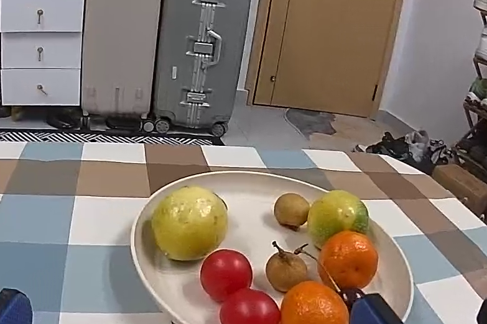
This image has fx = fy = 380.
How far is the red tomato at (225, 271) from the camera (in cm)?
21.9
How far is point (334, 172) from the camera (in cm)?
41.9
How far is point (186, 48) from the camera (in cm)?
144.6
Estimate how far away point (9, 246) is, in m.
0.248
